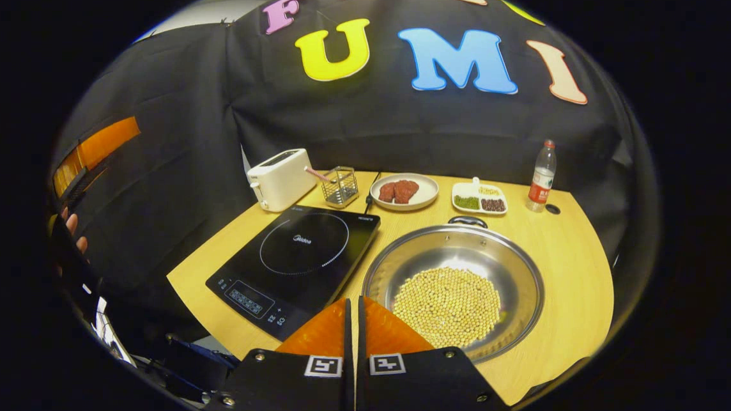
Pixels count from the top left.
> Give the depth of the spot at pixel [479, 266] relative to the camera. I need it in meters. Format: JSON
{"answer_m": 0.310}
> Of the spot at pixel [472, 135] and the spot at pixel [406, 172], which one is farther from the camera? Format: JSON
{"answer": "spot at pixel [406, 172]"}
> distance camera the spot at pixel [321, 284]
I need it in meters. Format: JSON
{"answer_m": 0.301}
